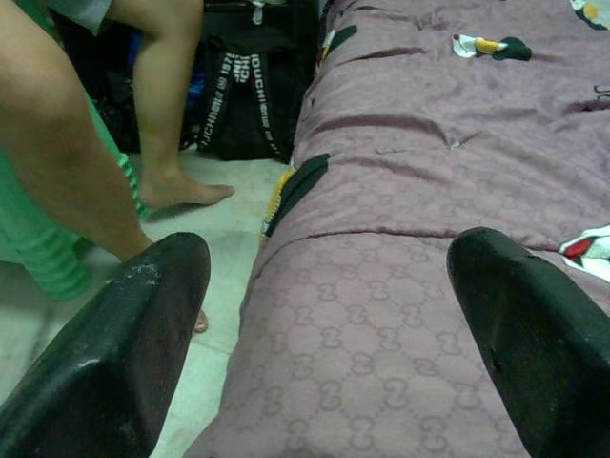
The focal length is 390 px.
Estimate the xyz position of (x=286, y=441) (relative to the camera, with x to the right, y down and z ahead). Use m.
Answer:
(-0.010, 0.104, 0.188)

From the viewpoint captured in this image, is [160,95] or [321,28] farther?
[321,28]

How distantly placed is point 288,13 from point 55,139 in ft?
2.444

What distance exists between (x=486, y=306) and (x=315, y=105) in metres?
0.501

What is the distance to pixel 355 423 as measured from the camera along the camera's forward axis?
179 millimetres

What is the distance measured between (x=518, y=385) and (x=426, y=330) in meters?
0.145

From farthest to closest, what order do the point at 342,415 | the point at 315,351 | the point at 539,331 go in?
the point at 315,351, the point at 342,415, the point at 539,331

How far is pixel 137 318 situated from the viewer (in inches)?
2.46

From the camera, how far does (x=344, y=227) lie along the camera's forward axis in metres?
0.300

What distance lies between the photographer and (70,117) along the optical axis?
0.453 metres

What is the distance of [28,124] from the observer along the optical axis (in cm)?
42.7

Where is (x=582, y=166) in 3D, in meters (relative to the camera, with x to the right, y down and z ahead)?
(0.236, -0.052, 0.331)

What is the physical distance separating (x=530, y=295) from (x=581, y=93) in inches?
20.19

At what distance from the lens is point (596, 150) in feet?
1.202

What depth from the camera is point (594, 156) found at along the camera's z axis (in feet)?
1.175

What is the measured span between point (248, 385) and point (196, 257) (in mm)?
154

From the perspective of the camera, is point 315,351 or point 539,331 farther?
point 315,351

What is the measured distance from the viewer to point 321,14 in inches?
48.75

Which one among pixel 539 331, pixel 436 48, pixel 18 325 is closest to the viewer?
pixel 539 331

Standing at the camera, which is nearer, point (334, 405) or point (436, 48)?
point (334, 405)

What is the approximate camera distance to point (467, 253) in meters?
0.095

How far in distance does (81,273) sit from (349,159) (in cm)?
64.8

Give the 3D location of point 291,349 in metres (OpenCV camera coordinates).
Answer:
(-0.009, 0.070, 0.222)
